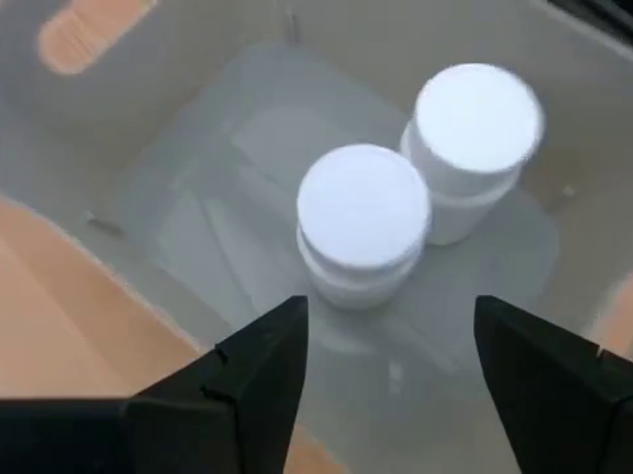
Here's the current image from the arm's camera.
> what depth is the surface at (x=605, y=265) at
Roughly is fine. Say it as you would aloud.
fourteen centimetres
> So how far is the surface at (x=257, y=261) from the surface at (x=264, y=453)? Roughly is fine. Say it as you would aloud.
twelve centimetres
> What's the distance from my viewpoint to the surface at (x=165, y=237)? Roughly is fine. Say it as you would aloud.
nineteen centimetres
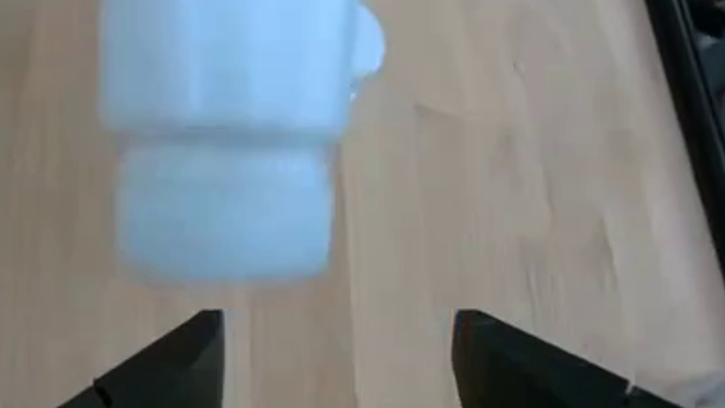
> what depth is the surface at (x=553, y=189) at
Roughly is fine. Say it as you would aloud.
thirty-seven centimetres
> So how far is the surface at (x=553, y=189) from the surface at (x=662, y=176)? Roughly is fine. Say it as you would aloud.
twelve centimetres
> What's the distance from my viewpoint to the surface at (x=667, y=210)? Roughly is fine. Say it as you would aloud.
forty-four centimetres
